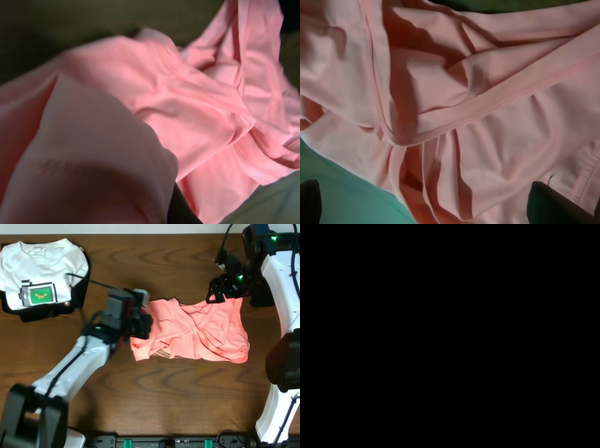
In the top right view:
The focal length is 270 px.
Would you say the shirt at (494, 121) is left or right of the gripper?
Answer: Right.
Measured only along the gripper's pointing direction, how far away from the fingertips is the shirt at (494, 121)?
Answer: Approx. 12.5 cm.
